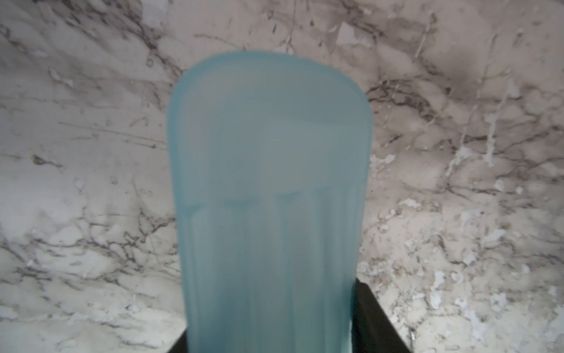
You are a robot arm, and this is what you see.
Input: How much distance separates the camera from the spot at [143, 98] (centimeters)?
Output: 8.5
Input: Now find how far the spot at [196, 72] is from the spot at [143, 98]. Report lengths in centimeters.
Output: 2.6
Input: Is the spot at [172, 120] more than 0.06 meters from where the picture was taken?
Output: yes
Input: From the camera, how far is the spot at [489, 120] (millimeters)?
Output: 99
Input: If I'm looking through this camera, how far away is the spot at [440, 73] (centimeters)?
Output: 9.4
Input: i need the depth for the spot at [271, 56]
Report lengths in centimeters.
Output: 8.2
